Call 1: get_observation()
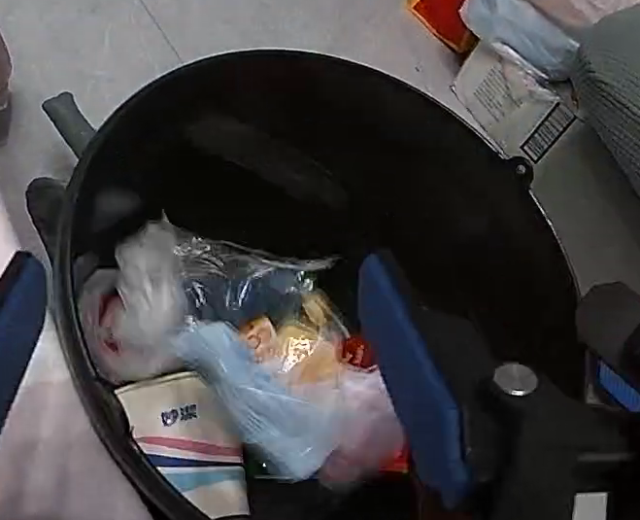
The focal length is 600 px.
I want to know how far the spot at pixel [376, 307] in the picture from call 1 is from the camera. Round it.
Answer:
12 centimetres.
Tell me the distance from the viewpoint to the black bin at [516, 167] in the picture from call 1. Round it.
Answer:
27 centimetres.
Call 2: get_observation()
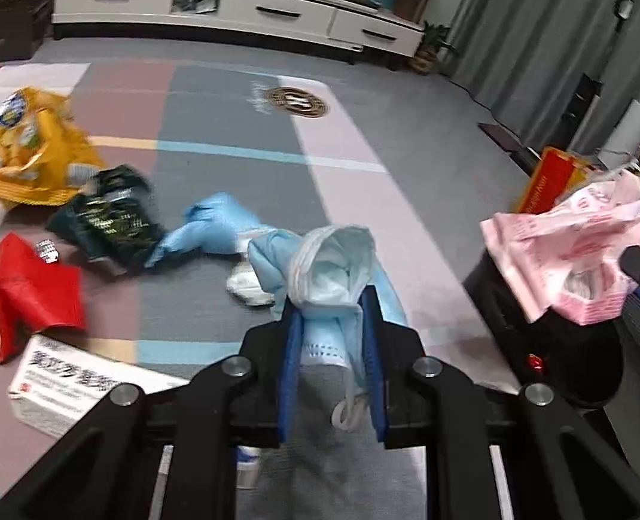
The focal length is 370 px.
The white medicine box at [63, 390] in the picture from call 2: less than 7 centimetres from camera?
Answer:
No.
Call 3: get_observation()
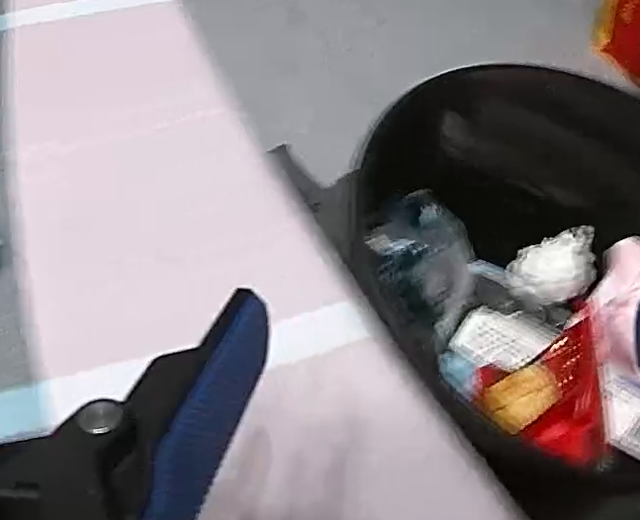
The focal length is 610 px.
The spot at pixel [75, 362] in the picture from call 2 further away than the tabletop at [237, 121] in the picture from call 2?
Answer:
No.
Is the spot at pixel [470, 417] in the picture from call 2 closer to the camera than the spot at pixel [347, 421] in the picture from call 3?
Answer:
Yes.
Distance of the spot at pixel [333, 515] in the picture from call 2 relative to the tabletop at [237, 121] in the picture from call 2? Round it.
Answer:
38 centimetres.
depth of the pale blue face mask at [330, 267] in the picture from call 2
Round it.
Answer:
11 centimetres.
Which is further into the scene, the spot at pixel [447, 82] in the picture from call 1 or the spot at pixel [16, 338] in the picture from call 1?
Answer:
The spot at pixel [447, 82] in the picture from call 1.
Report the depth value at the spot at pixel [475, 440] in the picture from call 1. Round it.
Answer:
8 centimetres.
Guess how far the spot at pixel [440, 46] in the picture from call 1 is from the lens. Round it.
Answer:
108 centimetres.
